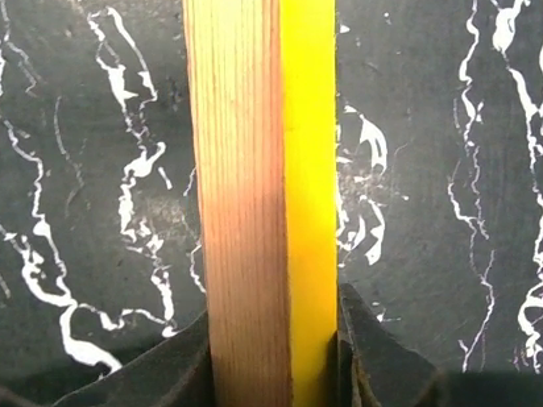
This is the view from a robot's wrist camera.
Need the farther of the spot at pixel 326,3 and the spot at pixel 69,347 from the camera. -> spot at pixel 69,347
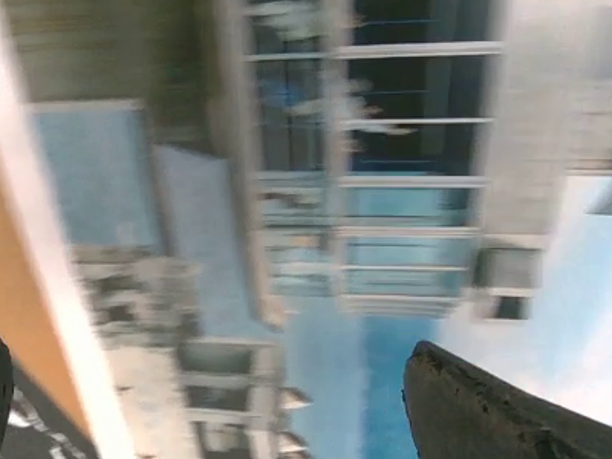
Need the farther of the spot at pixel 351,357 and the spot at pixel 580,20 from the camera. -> spot at pixel 351,357
